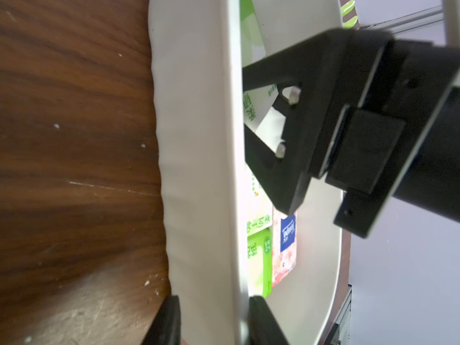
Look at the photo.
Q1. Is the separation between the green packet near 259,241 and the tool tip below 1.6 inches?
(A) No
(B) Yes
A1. (A) No

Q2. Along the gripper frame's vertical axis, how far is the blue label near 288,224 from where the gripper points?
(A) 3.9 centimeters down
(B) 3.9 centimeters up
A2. (A) 3.9 centimeters down

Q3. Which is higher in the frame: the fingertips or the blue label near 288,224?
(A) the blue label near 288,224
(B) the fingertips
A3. (A) the blue label near 288,224

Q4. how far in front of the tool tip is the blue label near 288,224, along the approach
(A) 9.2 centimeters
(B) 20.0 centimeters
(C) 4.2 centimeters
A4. (A) 9.2 centimeters

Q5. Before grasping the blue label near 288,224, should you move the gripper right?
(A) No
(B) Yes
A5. (B) Yes

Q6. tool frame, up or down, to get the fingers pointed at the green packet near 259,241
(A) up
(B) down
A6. (B) down

